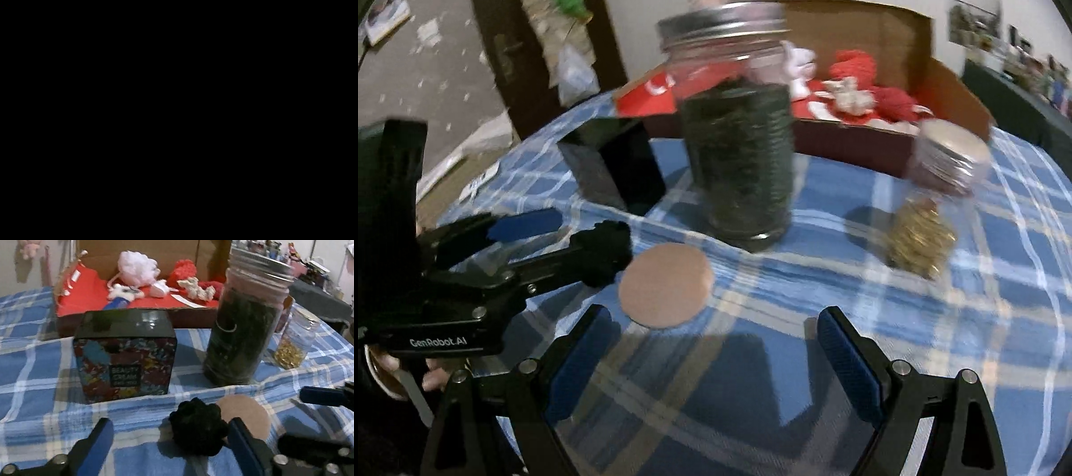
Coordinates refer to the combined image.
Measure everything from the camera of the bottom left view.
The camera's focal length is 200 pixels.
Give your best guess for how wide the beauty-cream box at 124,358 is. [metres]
0.068 m
